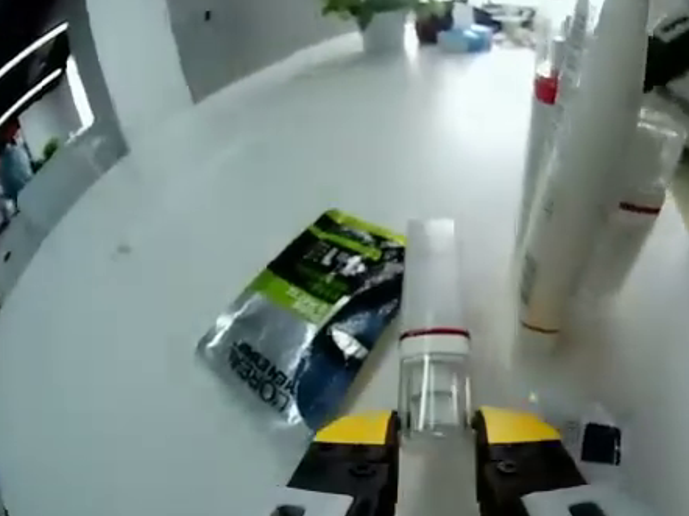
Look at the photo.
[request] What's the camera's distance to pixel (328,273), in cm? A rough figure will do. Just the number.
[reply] 23
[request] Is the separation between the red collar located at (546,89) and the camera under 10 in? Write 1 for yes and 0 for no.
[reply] 1
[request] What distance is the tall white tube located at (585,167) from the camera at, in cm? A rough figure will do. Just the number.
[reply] 7
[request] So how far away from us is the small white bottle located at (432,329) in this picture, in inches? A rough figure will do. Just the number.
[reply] 5
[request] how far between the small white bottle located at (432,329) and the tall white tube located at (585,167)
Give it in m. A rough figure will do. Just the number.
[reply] 0.08
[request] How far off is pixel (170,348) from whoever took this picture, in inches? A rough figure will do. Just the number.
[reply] 9
